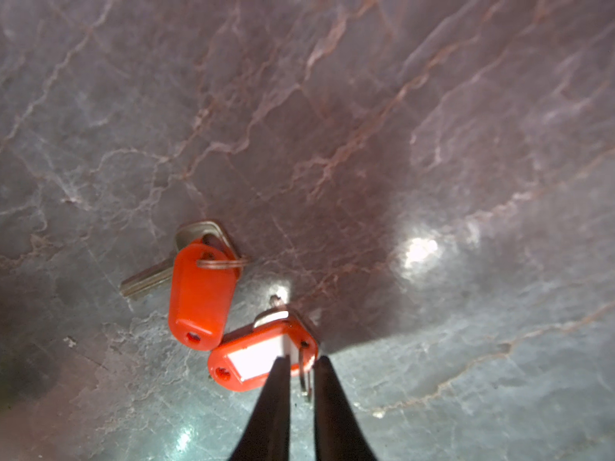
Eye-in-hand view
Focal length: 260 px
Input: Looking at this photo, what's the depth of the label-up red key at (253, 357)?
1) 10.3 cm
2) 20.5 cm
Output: 1
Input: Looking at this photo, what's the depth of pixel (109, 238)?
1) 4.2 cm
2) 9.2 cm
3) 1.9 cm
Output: 2
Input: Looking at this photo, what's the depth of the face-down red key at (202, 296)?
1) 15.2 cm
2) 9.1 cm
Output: 2
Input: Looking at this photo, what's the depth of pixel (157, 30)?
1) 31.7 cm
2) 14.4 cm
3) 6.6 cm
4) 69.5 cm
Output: 3
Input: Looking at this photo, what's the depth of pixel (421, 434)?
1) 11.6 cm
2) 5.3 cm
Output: 1
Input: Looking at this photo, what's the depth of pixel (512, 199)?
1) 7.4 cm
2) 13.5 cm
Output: 1
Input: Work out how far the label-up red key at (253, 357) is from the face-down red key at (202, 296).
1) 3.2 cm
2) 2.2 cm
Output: 1
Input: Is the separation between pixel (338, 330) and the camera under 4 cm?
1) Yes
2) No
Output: 2
